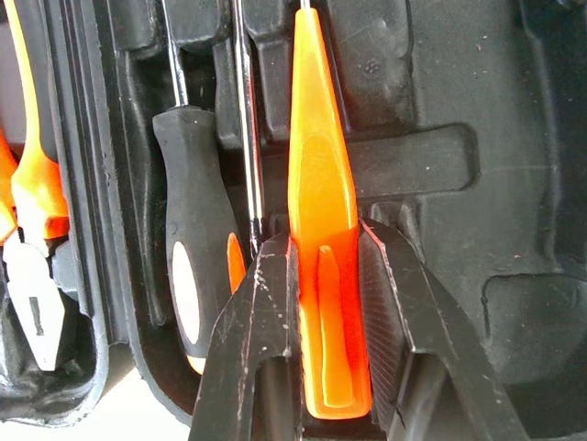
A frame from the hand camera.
How far away does the spot at pixel (x=48, y=133) sit from the point where this was shot (m)?

0.125

More than 0.041 metres between the camera and the thin orange-handled screwdriver near (x=317, y=156)?

Yep

What's the depth of the spot at pixel (x=393, y=292) in this frame (m)?

0.065

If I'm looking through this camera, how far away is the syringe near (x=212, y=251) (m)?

Not in frame

